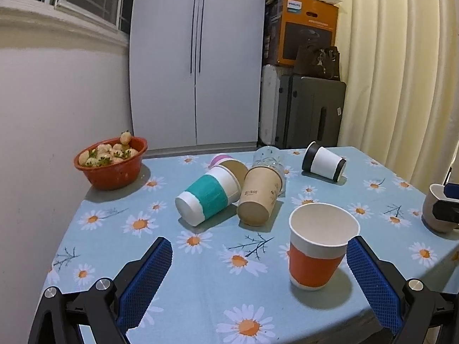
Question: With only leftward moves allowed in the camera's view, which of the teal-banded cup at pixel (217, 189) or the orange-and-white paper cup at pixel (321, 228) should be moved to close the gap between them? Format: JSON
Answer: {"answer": "the orange-and-white paper cup"}

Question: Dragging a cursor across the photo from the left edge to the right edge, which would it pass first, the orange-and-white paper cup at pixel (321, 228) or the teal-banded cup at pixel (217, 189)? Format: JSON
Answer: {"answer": "the teal-banded cup"}

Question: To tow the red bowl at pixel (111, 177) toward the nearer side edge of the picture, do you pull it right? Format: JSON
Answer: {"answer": "no"}

